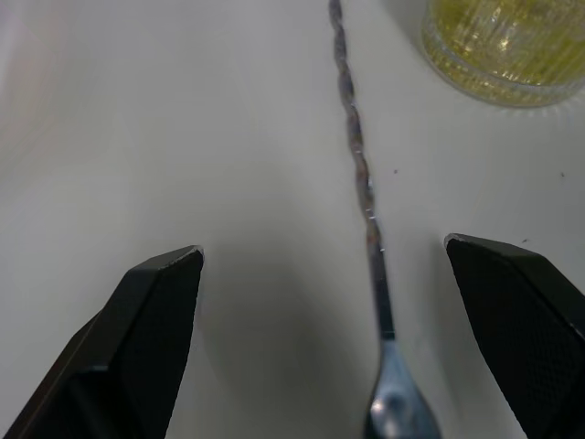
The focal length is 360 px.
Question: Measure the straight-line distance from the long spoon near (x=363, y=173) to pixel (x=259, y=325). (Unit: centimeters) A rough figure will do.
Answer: 6 cm.

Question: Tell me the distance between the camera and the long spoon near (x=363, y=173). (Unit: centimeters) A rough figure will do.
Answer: 12 cm.

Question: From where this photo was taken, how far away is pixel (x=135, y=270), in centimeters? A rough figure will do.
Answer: 7 cm.

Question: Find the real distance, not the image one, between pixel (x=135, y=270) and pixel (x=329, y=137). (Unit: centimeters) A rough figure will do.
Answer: 8 cm.

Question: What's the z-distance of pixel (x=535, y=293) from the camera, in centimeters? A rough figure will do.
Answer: 6 cm.

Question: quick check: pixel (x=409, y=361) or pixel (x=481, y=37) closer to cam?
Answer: Pixel (x=409, y=361).

